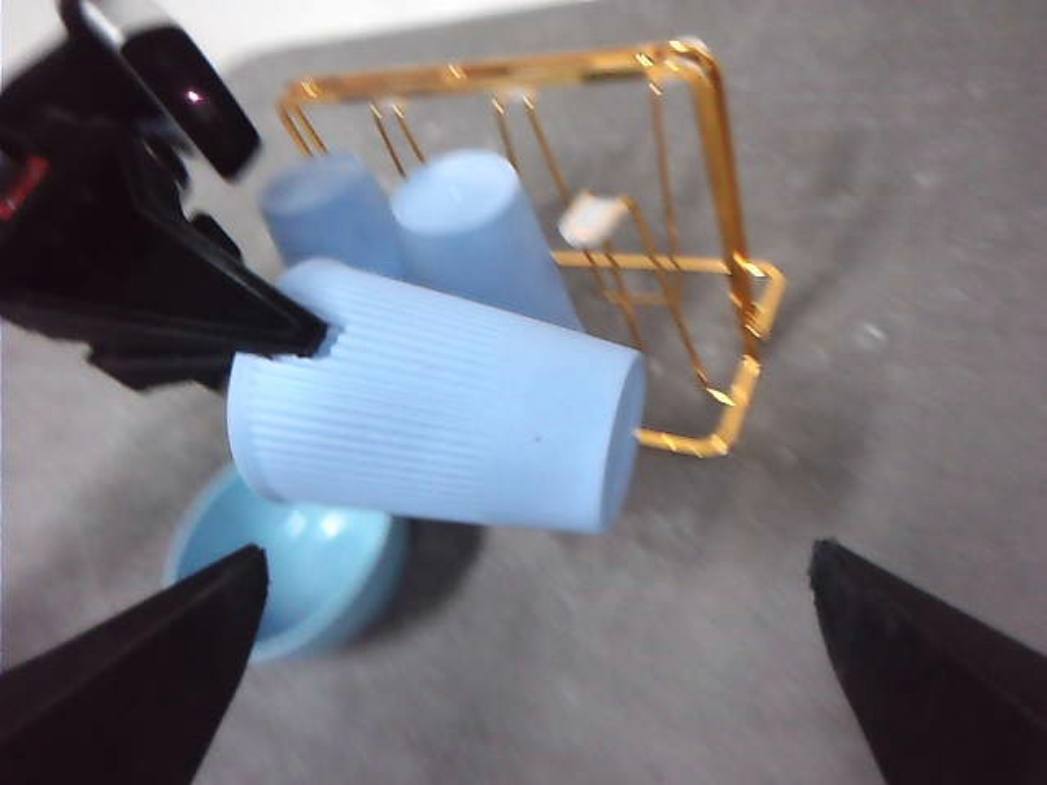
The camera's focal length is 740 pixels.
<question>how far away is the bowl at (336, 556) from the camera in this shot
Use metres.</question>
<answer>0.391 m from the camera.</answer>
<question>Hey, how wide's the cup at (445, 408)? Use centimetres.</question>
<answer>Approximately 6.8 cm.</answer>
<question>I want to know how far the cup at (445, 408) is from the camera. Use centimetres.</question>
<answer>Depth: 21.1 cm.</answer>
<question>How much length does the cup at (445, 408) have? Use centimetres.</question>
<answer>12.0 cm end to end.</answer>
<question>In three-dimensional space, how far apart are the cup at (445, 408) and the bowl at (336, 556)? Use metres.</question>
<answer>roughly 0.214 m</answer>
